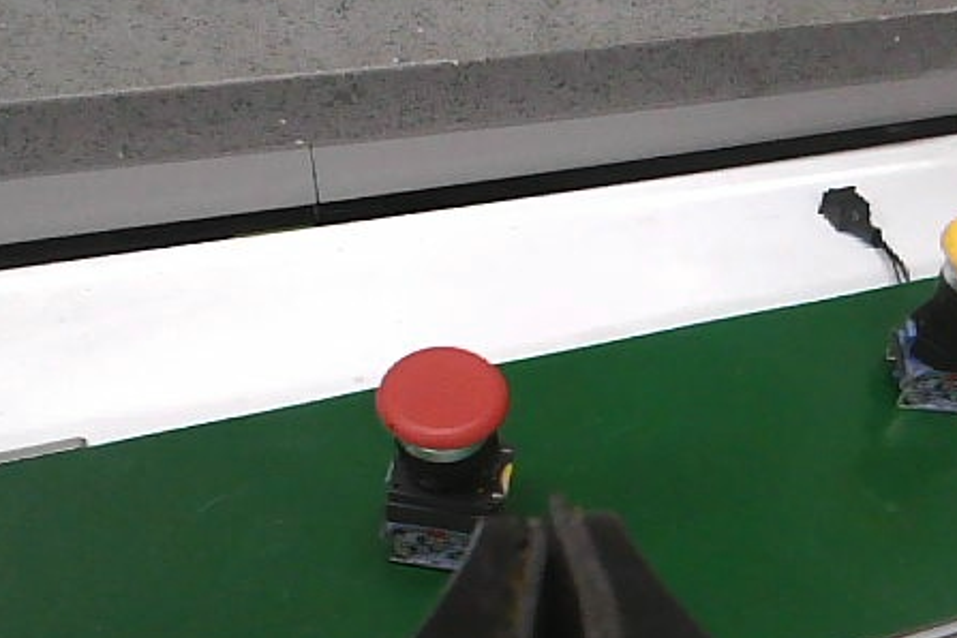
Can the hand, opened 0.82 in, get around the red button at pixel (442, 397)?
No.
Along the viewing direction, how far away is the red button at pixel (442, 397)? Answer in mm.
307 mm.
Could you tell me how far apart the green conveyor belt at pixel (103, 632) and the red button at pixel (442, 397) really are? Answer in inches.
5 in.
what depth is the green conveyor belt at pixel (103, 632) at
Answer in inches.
13 in.
